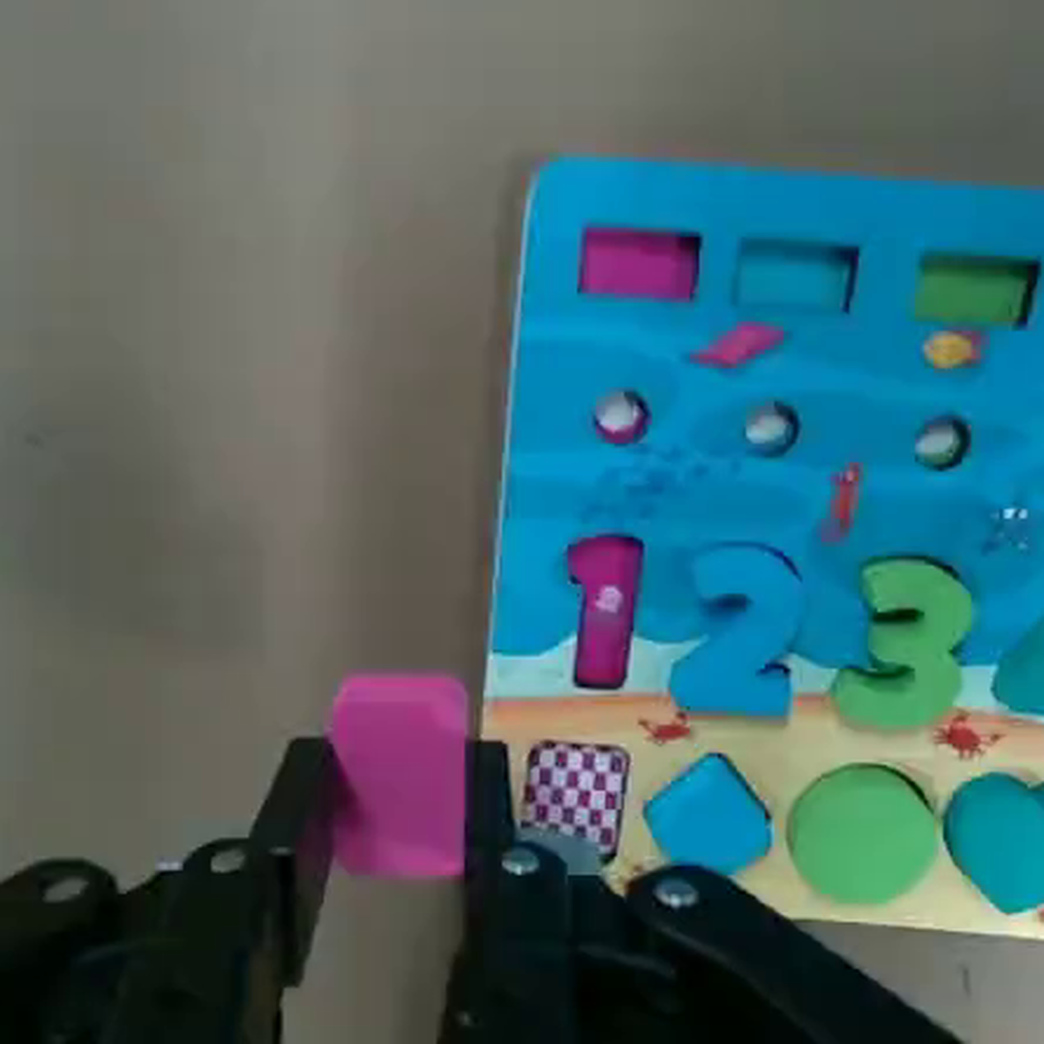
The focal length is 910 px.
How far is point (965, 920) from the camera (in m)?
0.225
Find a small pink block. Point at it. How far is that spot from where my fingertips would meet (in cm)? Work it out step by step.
Where the fingertips would meet: pixel (401, 789), depth ~ 15.6 cm
Small pink block: pixel (395, 773), depth ~ 15.1 cm
Ahead = object depth - fingertip depth = 15.1 - 15.6 = -0.5 cm
Right of the fingertips ~ -0.1 cm
Down from the fingertips ~ -0.4 cm
Total distance = sqrt(ahead**2 + right**2 + down**2) = sqrt((-0.5)**2 + (-0.1)**2 + (-0.4)**2) = 0.6 cm
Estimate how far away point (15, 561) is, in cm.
21.8
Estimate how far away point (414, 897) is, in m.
0.236
